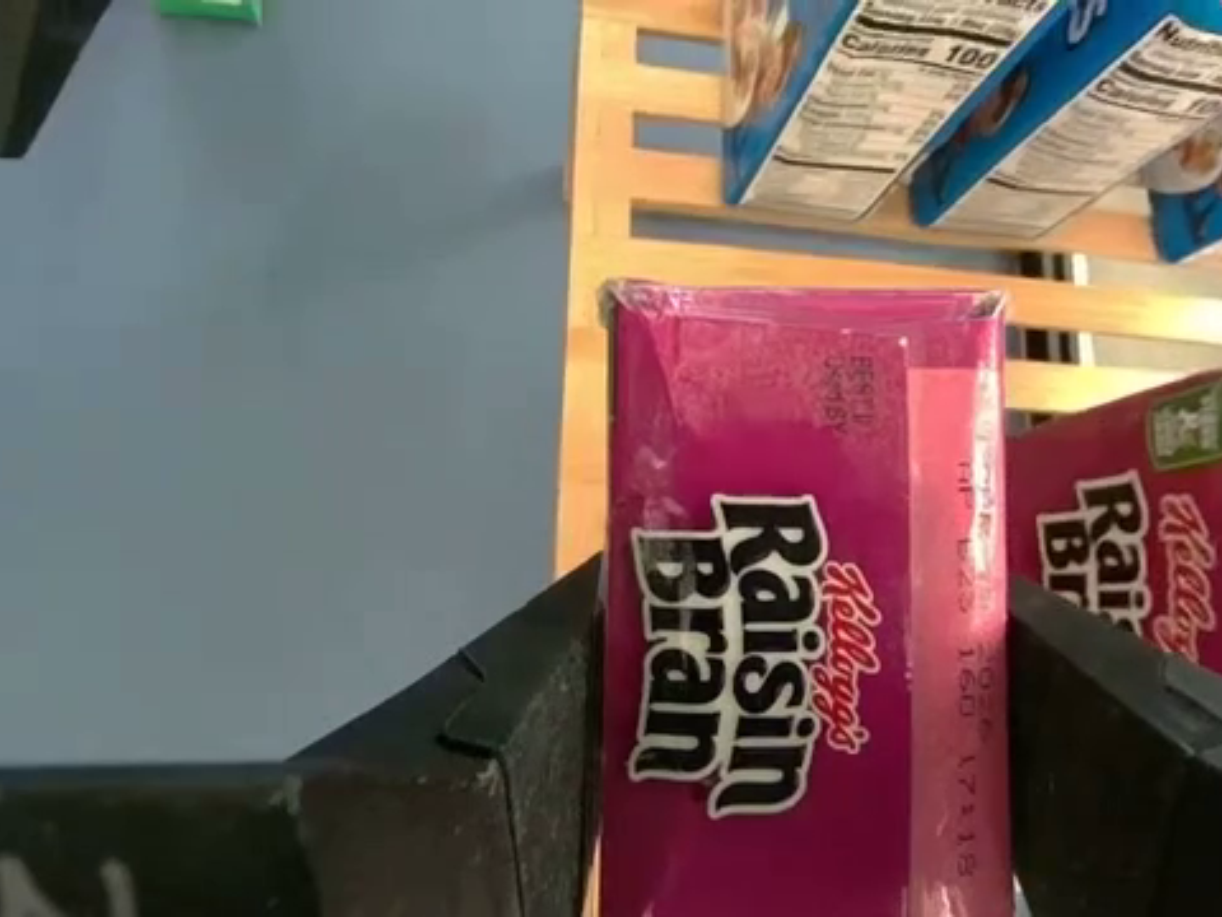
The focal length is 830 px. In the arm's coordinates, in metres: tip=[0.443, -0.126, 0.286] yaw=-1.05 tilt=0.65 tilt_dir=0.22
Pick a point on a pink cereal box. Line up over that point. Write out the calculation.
Pink cereal box: pixel (793, 587)
Going straight down, the gripper lands at: (805, 597)
Error right in the image ≈ -0.010 m
Error up in the image ≈ -0.001 m
Image right, in the arm's axes = (cos(yaw), sin(yaw)) = (cos(-1.05), sin(-1.05)) = (0.498, -0.867)
Image up, in the arm's axes = (-sin(yaw), cos(yaw)) = (0.867, 0.498)
Move = error right · image right + error up · image up = -0.010 · (0.498, -0.867) + (-0.001) · (0.867, 0.498) = (-0.006, 0.008) m
New position = tip + move = (0.443, -0.126) + (-0.006, 0.008) = (0.437, -0.118) m
Distance to move = √((-0.006)² + 0.008²) = 0.010 m
Lined up before the move (within 0.02 m)? 0.010 < 0.02, so yes
